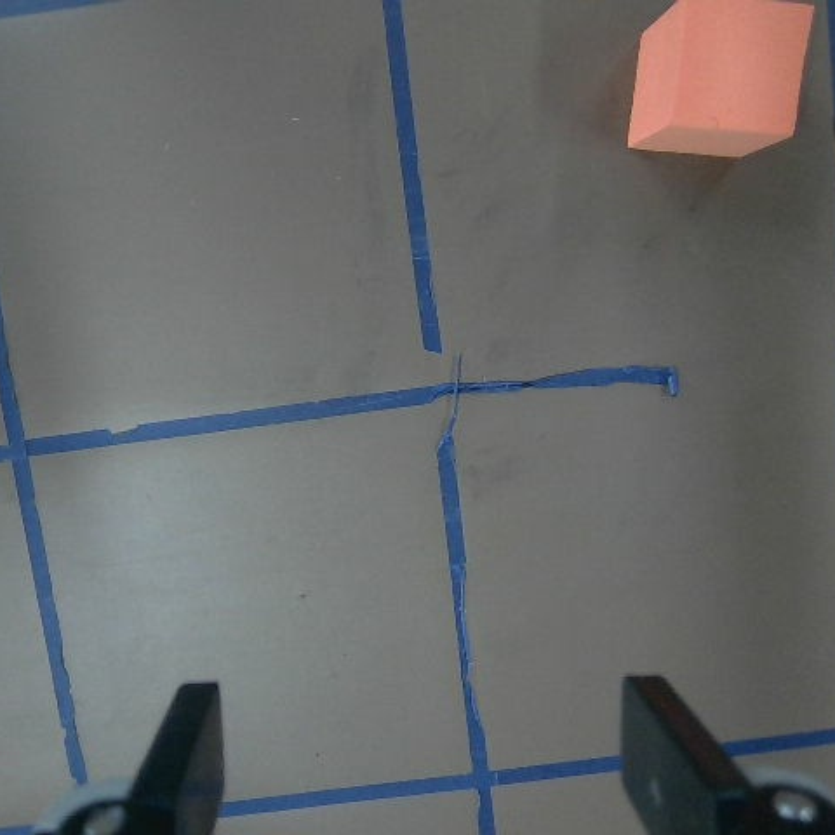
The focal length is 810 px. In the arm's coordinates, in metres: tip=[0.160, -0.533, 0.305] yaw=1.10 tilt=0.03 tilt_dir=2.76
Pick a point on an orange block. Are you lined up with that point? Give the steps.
Orange block: pixel (721, 61)
Going straight down, the gripper lands at: (385, 481)
Error right in the image ≈ 0.160 m
Error up in the image ≈ 0.208 m
Image right, in the arm's axes = (cos(yaw), sin(yaw)) = (cos(1.10), sin(1.10)) = (0.454, 0.891)
Image up, in the arm's axes = (-sin(yaw), cos(yaw)) = (-0.891, 0.454)
Move = error right * image right + error up * image up = 0.160 * (0.454, 0.891) + 0.208 * (-0.891, 0.454) = (-0.113, 0.237) m
New position = tip + move = (0.160, -0.533) + (-0.113, 0.237) = (0.047, -0.296) m
Length of the move = sqrt((-0.113)^2 + 0.237^2) = 0.263 m
Lined up (within 0.02 m)? 0.263 >= 0.02, so no
